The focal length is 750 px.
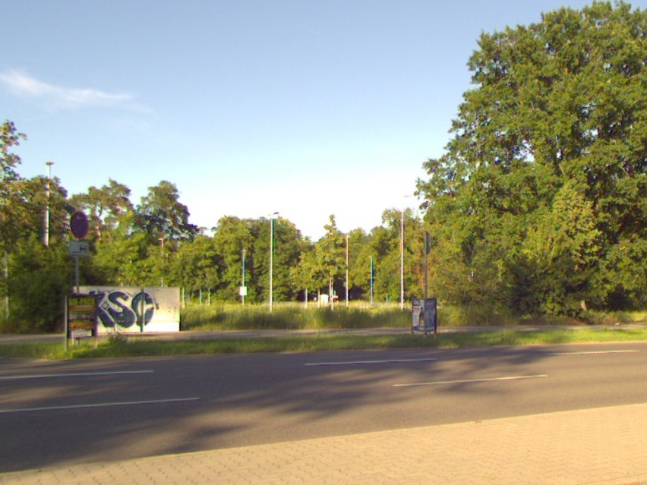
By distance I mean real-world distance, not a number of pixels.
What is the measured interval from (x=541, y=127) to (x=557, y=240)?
42.8 ft

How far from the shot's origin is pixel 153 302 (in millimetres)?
24580

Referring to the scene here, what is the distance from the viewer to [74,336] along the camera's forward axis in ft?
55.7

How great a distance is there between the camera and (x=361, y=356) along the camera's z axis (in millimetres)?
14817

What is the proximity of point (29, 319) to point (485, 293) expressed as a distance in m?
18.5

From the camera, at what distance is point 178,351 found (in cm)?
1648

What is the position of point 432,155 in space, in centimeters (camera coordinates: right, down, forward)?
(768, -584, 5181)

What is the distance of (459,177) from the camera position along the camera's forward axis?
163 ft

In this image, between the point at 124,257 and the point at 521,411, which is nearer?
the point at 521,411

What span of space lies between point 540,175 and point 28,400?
37703 mm

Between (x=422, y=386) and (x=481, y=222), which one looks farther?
(x=481, y=222)

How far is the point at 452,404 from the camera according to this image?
886 centimetres

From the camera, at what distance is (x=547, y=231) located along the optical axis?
36.5m

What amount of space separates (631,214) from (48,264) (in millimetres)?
40016

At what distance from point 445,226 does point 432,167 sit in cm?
677

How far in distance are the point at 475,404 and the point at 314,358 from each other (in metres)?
6.00

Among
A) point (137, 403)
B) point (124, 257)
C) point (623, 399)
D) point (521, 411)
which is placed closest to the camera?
point (521, 411)

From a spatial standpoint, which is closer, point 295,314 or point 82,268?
point 82,268

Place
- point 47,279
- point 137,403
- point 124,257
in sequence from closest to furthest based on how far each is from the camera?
point 137,403, point 47,279, point 124,257

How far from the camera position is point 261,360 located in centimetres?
1403

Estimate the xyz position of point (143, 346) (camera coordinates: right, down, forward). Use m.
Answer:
(-3.88, 2.20, 16.68)

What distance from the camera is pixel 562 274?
32.5 metres

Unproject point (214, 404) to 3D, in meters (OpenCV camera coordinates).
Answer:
(-1.29, 1.86, 9.02)
